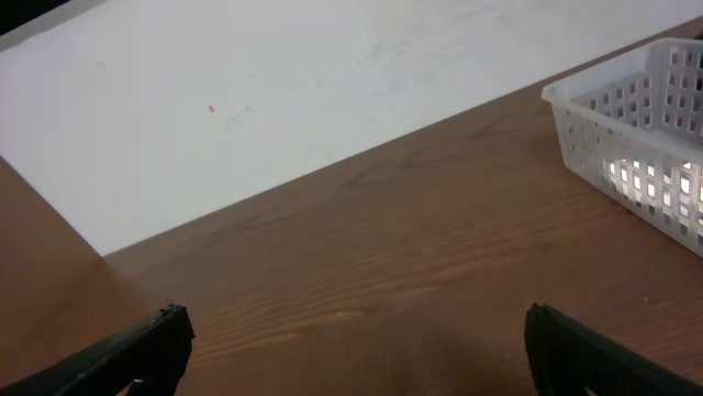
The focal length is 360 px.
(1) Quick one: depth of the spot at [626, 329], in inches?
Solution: 9.0 inches
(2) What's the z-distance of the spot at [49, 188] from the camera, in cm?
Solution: 62.8 centimeters
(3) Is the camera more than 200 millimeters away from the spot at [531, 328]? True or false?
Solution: False
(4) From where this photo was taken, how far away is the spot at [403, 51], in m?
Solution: 0.540 meters
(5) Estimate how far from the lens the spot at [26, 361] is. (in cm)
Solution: 48.1 centimeters
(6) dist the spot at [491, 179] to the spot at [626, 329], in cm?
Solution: 21.6 centimeters
